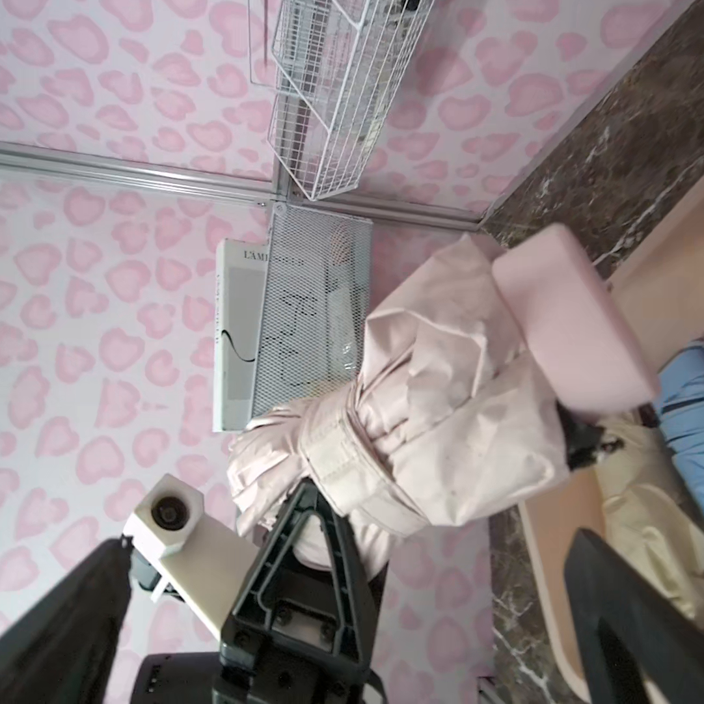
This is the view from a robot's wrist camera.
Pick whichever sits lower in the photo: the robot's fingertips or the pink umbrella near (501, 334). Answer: the robot's fingertips
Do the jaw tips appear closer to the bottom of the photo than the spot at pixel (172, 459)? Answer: yes
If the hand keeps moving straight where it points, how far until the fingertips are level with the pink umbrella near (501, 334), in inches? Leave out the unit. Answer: 1.4
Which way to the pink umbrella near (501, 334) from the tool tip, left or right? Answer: right
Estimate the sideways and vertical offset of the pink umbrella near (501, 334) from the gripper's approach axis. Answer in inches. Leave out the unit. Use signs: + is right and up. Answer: (1.6, 1.3)
